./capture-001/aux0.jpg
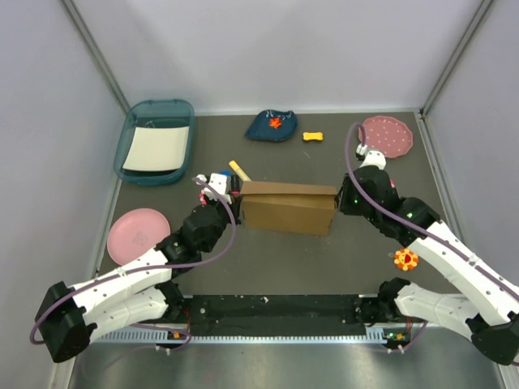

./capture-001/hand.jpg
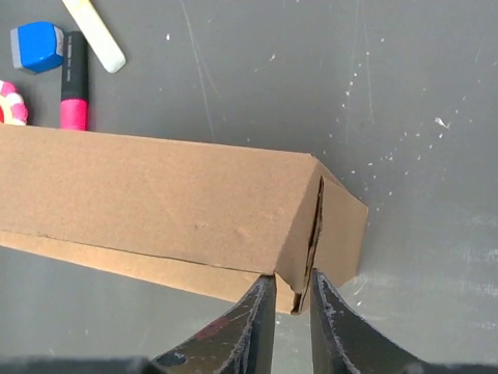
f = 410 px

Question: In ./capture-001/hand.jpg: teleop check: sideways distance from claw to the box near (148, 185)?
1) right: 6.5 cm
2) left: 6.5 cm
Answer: 2) left: 6.5 cm

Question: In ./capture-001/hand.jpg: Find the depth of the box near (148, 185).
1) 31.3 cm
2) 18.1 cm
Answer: 2) 18.1 cm

